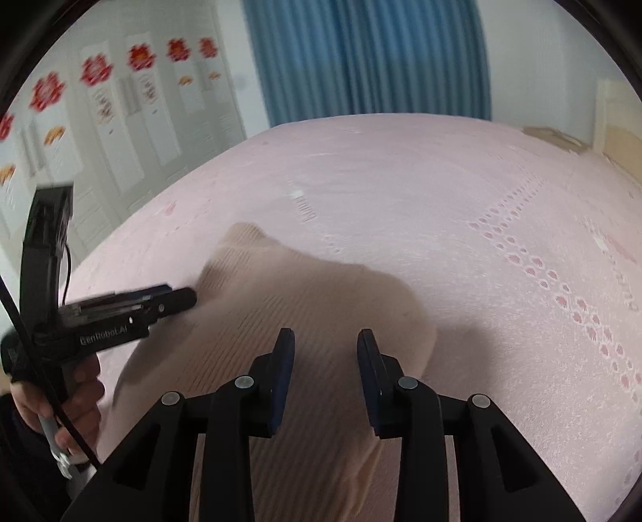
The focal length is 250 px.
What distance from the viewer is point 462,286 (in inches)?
8.41

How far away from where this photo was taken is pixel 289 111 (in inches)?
68.23

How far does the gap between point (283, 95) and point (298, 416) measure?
2.216m

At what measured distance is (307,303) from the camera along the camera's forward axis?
0.519 ft

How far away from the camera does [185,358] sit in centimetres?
13.7

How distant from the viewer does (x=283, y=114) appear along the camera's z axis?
176.9cm

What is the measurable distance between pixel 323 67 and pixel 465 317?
2.031 m

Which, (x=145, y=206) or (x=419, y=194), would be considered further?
(x=145, y=206)

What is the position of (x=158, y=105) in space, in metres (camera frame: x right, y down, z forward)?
(-1.176, -1.184, 1.139)

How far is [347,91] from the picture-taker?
1511 millimetres

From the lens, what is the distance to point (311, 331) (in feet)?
0.458

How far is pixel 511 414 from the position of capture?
117mm

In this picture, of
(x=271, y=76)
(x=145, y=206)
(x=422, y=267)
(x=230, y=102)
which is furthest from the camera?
(x=230, y=102)

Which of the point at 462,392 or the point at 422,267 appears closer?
the point at 462,392

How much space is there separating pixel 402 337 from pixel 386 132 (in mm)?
806

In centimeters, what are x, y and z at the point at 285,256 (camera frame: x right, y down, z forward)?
(-3.4, -1.5, 21.2)

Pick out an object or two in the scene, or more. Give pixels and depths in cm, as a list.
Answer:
- sweater (305, 289): 16.9 cm

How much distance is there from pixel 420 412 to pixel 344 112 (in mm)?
2044
